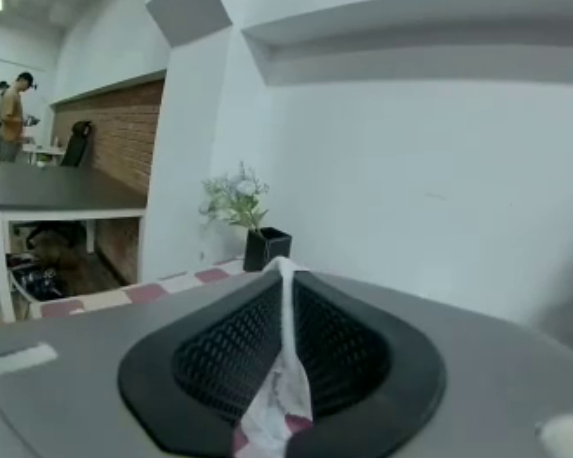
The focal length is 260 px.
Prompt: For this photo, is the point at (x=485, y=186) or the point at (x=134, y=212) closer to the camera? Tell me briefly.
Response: The point at (x=485, y=186), it seems.

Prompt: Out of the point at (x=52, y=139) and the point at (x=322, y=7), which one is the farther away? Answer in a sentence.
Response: It's the point at (x=52, y=139).

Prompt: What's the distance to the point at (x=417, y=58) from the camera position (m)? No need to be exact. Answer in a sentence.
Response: The camera is 0.52 m from the point at (x=417, y=58).

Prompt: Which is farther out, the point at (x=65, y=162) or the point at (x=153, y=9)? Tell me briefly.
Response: Looks like the point at (x=65, y=162).

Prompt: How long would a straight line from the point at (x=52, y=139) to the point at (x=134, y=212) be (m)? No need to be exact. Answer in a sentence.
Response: That's roughly 4.74 m.

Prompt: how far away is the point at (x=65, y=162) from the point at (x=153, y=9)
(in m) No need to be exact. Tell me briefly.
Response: 2.25 m or so.

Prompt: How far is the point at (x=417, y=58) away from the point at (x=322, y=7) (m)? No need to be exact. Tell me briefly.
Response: Best guess: 0.28 m.

